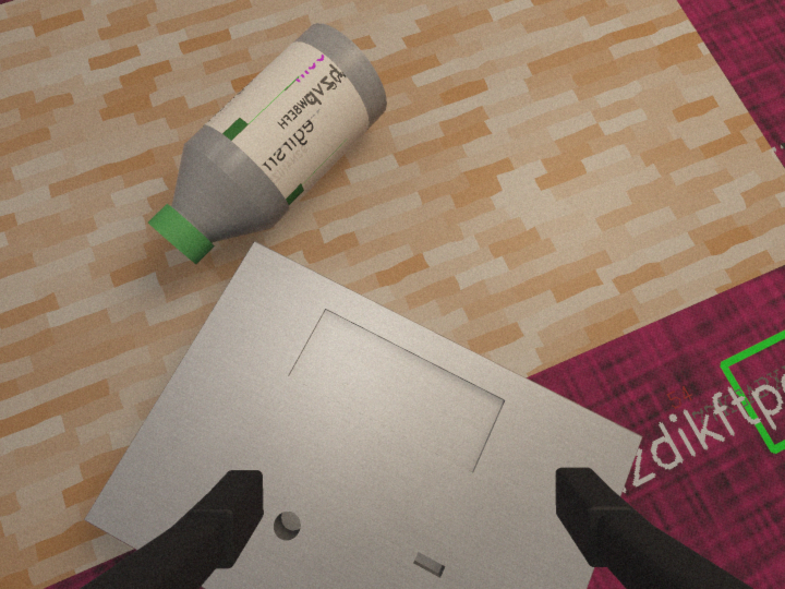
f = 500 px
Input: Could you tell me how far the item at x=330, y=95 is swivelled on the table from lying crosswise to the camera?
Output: 50°.
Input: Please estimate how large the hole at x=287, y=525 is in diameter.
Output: 1.2 cm.
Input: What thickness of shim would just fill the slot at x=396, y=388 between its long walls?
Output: 3.6 cm.
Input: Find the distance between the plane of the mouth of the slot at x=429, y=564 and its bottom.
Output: 0.7 cm.
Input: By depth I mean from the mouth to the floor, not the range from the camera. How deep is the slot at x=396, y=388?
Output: 0.3 cm.
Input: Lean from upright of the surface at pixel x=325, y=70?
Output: 77°.
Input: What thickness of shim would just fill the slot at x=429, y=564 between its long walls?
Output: 0.5 cm.
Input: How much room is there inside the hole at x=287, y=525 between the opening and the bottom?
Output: 1.9 cm.
